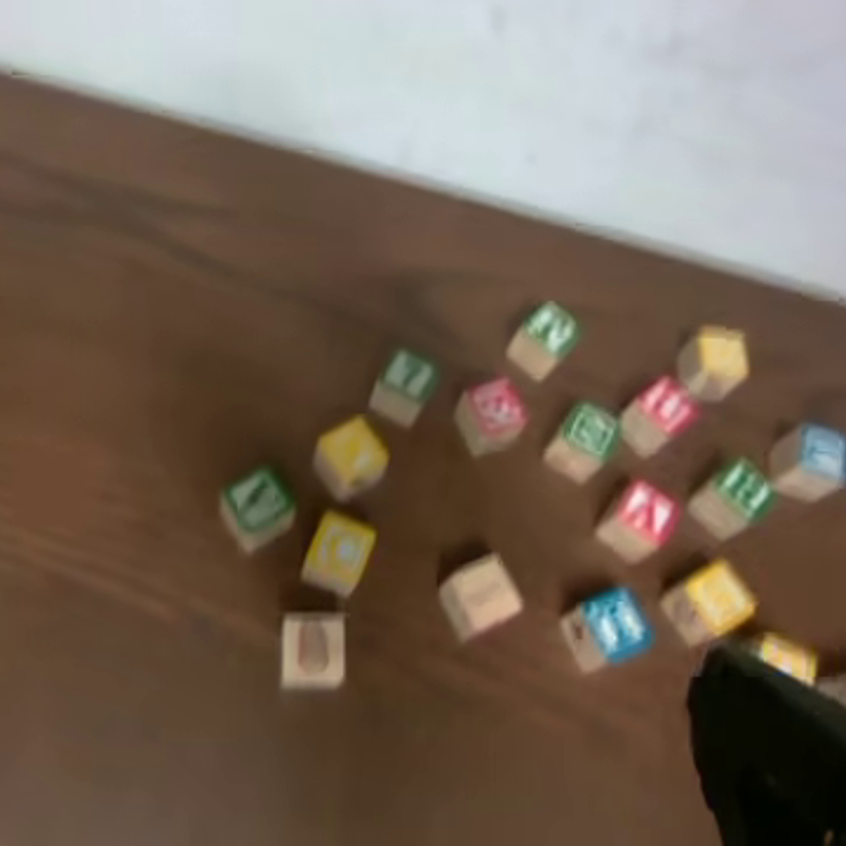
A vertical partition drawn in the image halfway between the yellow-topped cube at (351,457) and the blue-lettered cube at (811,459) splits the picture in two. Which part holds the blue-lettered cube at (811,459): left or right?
right
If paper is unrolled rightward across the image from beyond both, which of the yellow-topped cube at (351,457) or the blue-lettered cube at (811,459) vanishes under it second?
the blue-lettered cube
